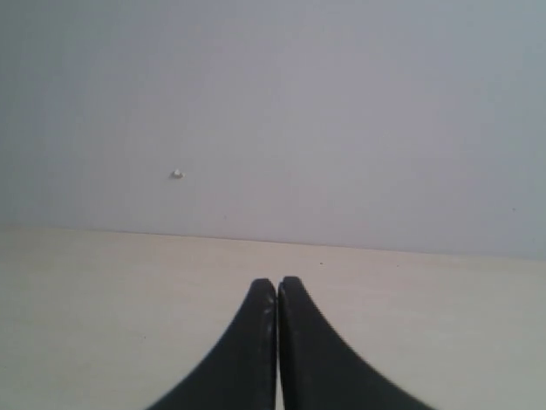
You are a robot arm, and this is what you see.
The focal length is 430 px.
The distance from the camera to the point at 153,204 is 82 centimetres.
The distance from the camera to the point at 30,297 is 66 centimetres.
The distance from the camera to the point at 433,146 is 63 centimetres.
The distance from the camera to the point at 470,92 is 59 centimetres.
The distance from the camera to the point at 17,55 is 79 centimetres.
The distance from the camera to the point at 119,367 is 51 centimetres.
